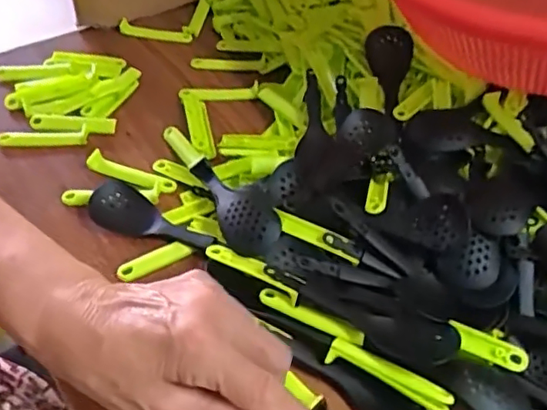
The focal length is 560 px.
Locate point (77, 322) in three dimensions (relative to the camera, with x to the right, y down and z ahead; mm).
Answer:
(-101, 60, 289)

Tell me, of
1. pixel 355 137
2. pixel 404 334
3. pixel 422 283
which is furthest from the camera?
pixel 355 137

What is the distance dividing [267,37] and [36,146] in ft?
0.857

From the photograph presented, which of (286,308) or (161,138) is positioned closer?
(286,308)

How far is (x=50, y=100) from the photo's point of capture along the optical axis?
20.59 inches

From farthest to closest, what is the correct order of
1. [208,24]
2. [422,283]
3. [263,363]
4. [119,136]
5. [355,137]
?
[208,24] > [119,136] > [355,137] > [422,283] > [263,363]

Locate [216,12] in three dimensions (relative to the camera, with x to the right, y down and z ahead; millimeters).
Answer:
(-64, -217, 634)

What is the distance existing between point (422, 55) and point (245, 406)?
34.0cm

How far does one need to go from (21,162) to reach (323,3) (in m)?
0.345

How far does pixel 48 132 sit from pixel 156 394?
1.008 feet

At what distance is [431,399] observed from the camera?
12.87 inches

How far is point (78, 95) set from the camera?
0.525m

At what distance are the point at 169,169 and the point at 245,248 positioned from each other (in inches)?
4.67

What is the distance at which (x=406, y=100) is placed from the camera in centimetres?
46.6

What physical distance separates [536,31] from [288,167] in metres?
0.188

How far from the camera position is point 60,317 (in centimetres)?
29.4

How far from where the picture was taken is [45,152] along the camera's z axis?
0.485 metres

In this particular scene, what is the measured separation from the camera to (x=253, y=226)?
39.8cm

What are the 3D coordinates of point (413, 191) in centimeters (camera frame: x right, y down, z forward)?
(10.3, -1.0, 41.2)

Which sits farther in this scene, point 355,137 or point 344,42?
point 344,42

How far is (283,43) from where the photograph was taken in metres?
0.573

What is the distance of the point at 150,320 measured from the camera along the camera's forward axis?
28.2cm

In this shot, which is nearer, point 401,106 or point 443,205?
point 443,205
